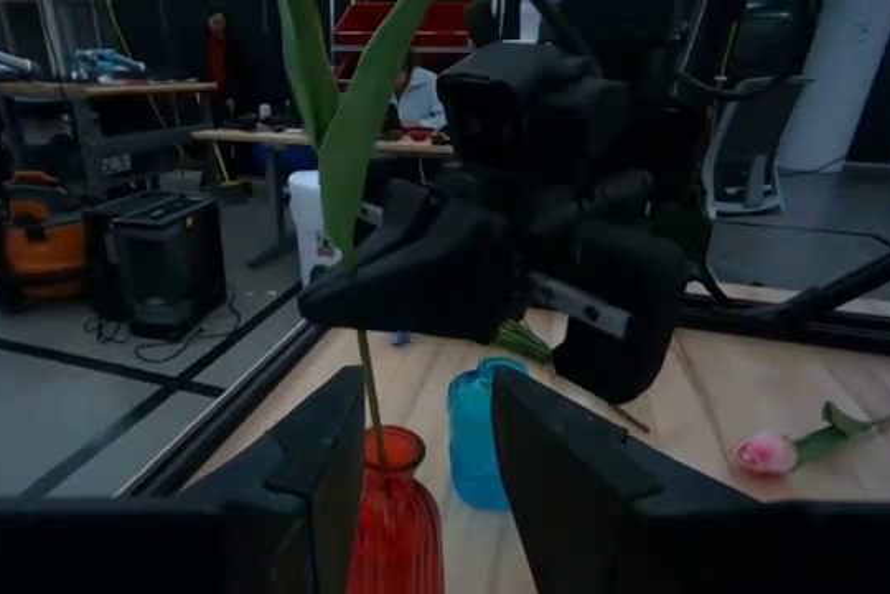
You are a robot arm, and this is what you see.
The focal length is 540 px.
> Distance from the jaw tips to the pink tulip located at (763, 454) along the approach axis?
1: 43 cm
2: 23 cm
2
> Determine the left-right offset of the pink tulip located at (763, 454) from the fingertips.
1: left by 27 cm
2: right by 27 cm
2
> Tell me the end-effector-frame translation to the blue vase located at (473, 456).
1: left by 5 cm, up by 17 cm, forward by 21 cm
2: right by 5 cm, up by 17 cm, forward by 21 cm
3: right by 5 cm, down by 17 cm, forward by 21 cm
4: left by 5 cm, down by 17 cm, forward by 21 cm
3
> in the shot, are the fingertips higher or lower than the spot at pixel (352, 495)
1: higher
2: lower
1
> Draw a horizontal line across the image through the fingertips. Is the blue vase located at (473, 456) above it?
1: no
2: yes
1
